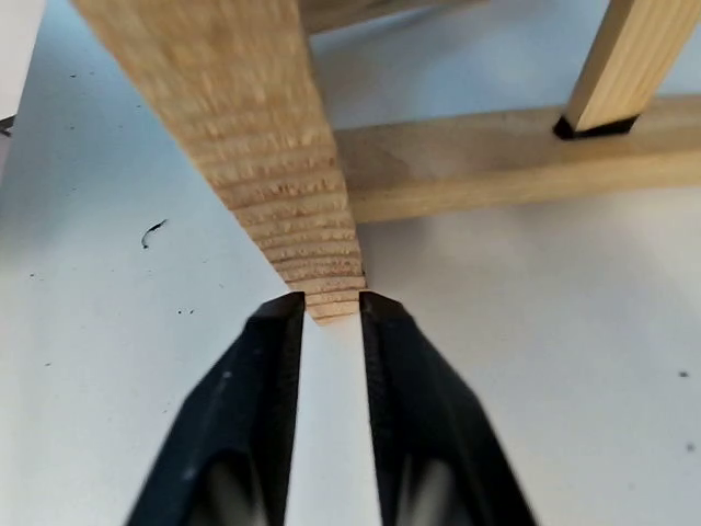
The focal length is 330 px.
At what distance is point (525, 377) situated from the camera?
0.111 metres

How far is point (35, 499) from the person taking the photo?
0.110 meters

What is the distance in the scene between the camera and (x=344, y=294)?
112 mm

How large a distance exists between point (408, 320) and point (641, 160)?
106mm

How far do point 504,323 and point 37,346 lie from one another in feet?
0.611

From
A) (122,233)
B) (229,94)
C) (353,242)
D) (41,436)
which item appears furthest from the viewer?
(122,233)

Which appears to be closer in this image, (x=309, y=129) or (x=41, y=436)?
(x=309, y=129)

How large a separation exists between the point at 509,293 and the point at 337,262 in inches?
2.77

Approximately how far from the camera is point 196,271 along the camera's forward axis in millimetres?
147

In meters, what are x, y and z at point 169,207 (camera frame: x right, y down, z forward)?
(-0.086, -0.037, 0.166)

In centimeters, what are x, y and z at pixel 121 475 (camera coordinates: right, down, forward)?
(-7.4, 6.5, 11.2)

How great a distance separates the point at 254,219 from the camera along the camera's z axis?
7.7 centimetres

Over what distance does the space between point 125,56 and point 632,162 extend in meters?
0.147

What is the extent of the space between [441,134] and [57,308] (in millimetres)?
176

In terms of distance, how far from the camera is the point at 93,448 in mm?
116

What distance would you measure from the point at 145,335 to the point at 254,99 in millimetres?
116

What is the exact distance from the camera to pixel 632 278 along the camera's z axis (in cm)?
12.3

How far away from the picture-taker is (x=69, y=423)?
0.121m

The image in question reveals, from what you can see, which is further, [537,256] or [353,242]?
[537,256]

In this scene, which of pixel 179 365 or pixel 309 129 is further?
pixel 179 365

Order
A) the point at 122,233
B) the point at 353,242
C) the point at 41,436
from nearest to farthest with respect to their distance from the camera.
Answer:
the point at 353,242 → the point at 41,436 → the point at 122,233

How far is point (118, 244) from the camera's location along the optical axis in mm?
159

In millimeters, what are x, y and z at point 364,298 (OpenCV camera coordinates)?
(6, 5, 96)
